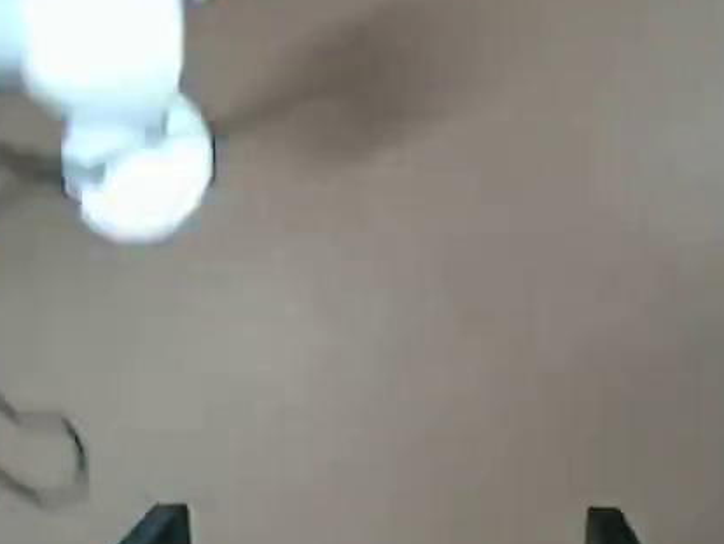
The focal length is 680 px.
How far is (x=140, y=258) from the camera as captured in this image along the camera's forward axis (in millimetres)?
641

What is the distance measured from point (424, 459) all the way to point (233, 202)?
28.7cm

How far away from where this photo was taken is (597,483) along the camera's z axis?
0.57m

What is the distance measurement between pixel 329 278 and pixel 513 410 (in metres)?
0.20

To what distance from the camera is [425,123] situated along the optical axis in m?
0.60

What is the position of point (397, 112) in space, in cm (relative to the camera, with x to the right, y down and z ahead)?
(3.3, -14.0, 60.5)

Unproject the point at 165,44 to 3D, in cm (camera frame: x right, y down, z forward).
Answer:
(-9.0, -10.5, 32.7)

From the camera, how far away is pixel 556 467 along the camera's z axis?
574 mm

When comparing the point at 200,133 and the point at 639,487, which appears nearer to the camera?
the point at 639,487

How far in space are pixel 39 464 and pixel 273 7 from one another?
47.2cm

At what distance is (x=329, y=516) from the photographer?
606 millimetres

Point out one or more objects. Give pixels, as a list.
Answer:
- white lamp (128,132)

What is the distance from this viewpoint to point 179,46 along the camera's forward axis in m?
0.33

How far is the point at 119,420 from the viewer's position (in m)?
0.64

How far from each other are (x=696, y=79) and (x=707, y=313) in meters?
0.20

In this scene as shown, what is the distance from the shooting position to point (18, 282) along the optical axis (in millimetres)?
659

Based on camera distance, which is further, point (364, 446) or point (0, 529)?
point (0, 529)
